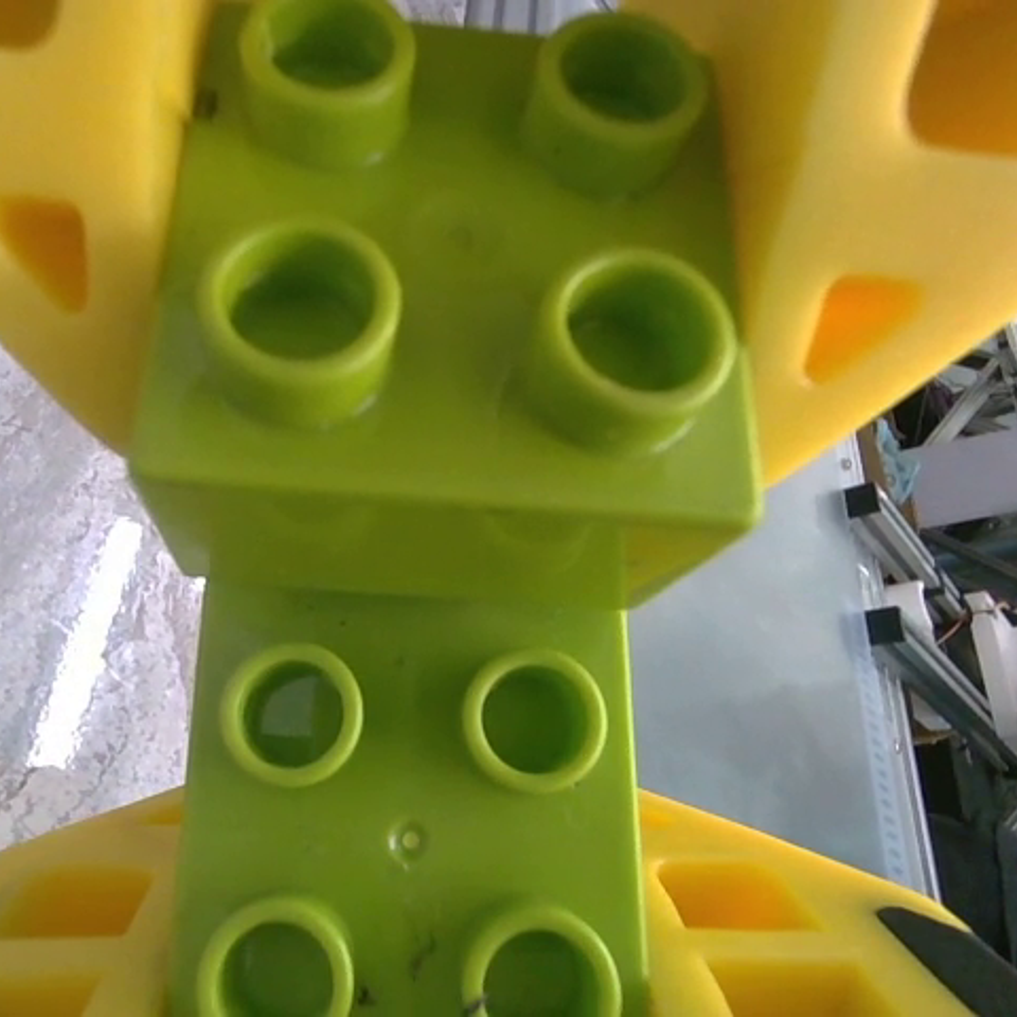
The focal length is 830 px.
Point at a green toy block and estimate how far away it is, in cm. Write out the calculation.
Location: (409, 825)
Opposite edges: (187, 798), (634, 798)
Apparent size = 634 - 187 = 447 px
True size ≈ 3.0 cm
Distance = focal length × true size / apparent size = 830 × 3.0 / 447 = 5.6 cm
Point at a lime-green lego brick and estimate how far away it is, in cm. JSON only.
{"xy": [443, 492], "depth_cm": 4.1}
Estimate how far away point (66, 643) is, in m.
0.189
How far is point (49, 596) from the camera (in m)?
0.189
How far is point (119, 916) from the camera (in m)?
0.064
